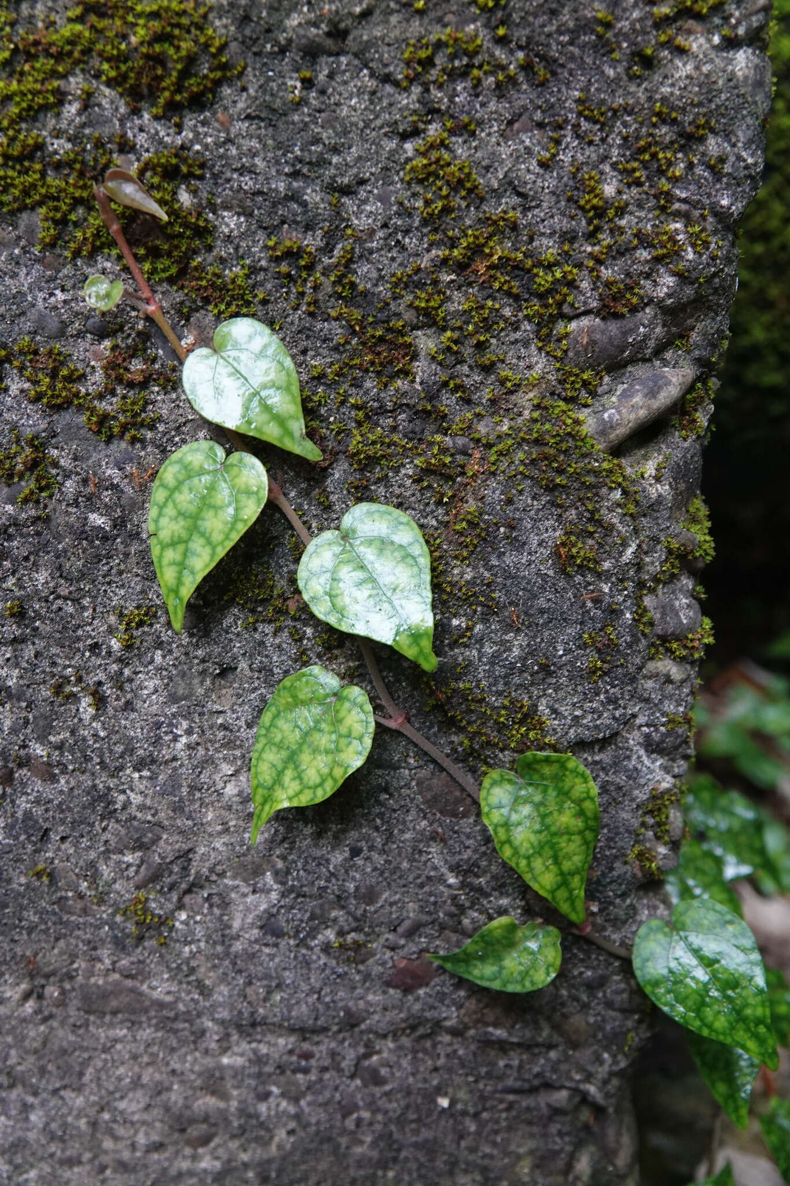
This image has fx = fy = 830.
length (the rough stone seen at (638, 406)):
4.1cm
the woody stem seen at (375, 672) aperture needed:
0.4cm
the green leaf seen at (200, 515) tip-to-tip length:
6.1cm
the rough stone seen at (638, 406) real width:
1.6cm
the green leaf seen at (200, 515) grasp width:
3.3cm
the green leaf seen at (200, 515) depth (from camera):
27.5cm
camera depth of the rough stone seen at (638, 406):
28.9cm
